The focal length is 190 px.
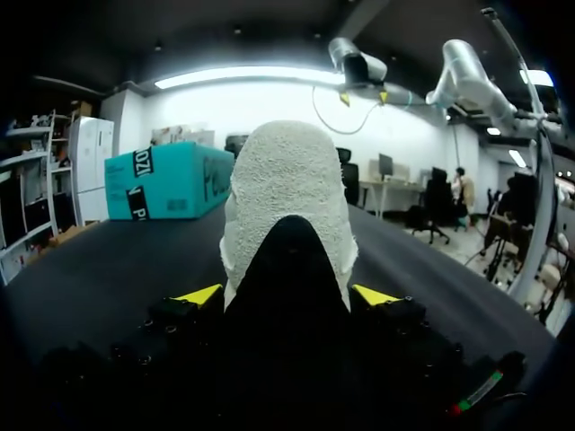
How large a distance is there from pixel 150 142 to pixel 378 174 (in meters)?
4.276

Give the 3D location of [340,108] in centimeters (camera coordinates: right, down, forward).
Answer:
(91.2, -199.2, 283.4)

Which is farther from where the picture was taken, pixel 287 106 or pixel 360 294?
pixel 287 106

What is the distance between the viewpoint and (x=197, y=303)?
0.077m

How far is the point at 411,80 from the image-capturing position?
7.458ft

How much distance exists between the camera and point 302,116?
2.820 m

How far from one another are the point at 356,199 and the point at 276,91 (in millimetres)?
2283

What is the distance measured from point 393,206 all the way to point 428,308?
150.54 inches

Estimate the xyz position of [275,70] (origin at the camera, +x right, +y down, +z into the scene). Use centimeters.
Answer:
(-21.2, -231.4, 223.4)

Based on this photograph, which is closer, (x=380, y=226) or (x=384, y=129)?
(x=380, y=226)

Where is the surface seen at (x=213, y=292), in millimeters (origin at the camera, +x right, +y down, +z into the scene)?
(-43, 40, 96)

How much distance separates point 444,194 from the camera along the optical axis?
2.493 metres

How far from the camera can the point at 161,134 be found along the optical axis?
2.621 m

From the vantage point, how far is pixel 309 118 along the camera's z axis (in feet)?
9.322

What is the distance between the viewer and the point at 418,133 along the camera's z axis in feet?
10.008

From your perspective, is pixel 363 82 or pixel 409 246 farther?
pixel 363 82

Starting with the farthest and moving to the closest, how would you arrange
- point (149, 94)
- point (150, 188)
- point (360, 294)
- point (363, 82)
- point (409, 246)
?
point (149, 94) > point (363, 82) > point (150, 188) > point (409, 246) > point (360, 294)

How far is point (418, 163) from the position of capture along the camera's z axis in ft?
10.525

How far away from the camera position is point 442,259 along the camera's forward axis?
19.2 cm

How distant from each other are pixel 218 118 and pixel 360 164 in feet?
8.484

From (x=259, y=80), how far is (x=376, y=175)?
2.697 meters

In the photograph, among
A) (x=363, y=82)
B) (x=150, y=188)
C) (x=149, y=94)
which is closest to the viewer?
(x=150, y=188)

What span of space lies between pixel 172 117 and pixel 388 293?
12.454 feet
